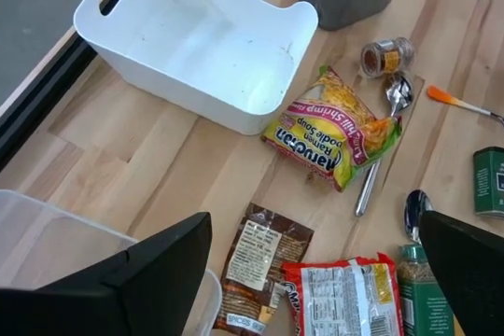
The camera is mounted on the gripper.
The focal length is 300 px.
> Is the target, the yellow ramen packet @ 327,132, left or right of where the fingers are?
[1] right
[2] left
[1] right
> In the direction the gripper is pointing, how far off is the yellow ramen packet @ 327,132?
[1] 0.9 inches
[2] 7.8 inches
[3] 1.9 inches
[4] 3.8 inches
[2] 7.8 inches
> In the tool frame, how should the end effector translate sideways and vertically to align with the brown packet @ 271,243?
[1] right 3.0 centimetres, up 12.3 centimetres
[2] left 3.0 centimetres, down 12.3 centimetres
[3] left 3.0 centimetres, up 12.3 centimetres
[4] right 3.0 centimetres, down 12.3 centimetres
[2] left 3.0 centimetres, down 12.3 centimetres
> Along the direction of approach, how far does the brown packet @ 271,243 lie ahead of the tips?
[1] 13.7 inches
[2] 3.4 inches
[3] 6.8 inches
[3] 6.8 inches
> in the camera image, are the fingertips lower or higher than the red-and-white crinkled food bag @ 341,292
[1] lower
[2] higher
[2] higher
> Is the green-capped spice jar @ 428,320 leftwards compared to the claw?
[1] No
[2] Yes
[1] No
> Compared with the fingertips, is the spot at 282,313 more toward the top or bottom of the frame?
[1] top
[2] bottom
[2] bottom
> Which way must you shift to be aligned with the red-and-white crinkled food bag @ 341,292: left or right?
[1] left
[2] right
[2] right
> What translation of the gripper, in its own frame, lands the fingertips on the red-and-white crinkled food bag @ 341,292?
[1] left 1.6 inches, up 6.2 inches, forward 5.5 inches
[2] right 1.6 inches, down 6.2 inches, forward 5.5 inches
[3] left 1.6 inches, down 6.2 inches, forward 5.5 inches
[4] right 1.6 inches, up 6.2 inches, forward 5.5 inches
[2] right 1.6 inches, down 6.2 inches, forward 5.5 inches
